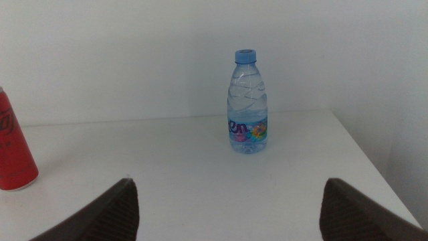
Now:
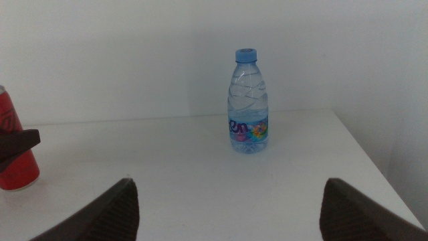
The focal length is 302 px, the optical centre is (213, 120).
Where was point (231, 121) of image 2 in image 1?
[231, 122]
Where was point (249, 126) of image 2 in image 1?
[248, 127]
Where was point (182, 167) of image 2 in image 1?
[181, 168]
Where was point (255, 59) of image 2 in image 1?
[255, 60]
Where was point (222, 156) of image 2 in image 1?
[221, 156]
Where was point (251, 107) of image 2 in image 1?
[250, 107]
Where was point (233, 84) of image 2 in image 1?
[232, 84]
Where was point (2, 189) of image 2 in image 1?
[1, 189]
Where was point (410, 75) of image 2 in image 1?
[409, 76]
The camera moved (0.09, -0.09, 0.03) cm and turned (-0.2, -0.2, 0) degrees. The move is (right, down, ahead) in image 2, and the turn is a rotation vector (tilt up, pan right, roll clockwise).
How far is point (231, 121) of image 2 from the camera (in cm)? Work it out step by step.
Same point in image 1: (231, 122)
Lens distortion: small
Corrected for the turn = (231, 122) rotated by (0.2, 0.2, 0) degrees = (232, 121)
Shift in x = 232 - 231 = 1 px, too small to triangulate
Depth ≈ 48.7 cm
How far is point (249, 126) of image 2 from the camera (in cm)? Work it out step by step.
Same point in image 1: (248, 127)
Lens distortion: small
Corrected for the turn = (248, 127) rotated by (0.2, 0.2, 0) degrees = (249, 126)
Shift in x = 249 - 249 = 0 px, too small to triangulate
Depth ≈ 47.2 cm
